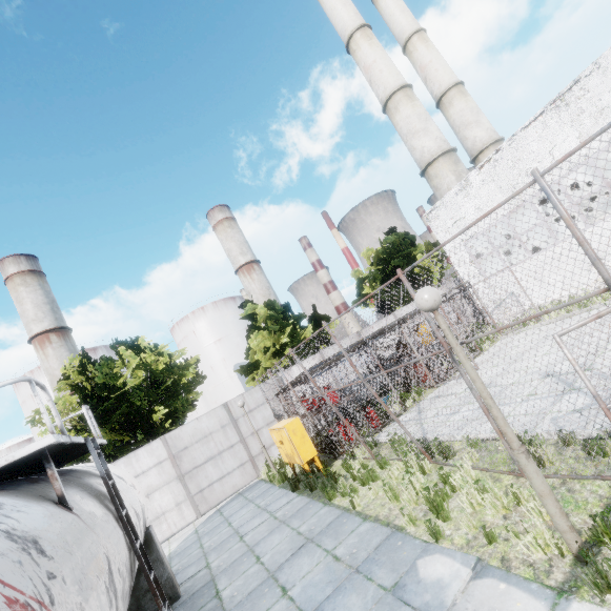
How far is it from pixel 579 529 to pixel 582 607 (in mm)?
1069

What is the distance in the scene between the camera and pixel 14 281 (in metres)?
55.1

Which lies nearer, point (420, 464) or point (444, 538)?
point (444, 538)

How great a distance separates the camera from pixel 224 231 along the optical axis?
234 ft

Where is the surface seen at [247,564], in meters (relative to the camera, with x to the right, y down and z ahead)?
(-1.34, 6.05, 7.65)

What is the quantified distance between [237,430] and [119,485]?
28.5 feet

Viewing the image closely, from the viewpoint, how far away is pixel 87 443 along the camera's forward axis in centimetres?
524

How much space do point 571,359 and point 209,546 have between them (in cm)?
1111

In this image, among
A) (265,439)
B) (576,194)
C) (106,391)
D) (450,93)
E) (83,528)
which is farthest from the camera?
(450,93)

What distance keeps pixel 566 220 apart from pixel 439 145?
24758 millimetres

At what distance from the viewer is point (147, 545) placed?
7920mm

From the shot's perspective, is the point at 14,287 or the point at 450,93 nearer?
the point at 450,93

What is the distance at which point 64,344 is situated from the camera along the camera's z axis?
179ft

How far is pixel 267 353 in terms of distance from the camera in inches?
701

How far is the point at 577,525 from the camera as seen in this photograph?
398cm

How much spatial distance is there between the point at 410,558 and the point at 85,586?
4.35m

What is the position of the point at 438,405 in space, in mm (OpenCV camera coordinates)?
(4601, 3493, 11405)

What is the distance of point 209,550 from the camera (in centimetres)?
974

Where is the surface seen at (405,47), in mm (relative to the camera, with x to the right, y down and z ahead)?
(9188, -23454, 31480)

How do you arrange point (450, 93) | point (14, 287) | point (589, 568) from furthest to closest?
point (14, 287) → point (450, 93) → point (589, 568)

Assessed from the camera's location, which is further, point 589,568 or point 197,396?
point 197,396

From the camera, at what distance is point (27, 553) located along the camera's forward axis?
2.48 metres

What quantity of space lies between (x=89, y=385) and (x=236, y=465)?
8.93m
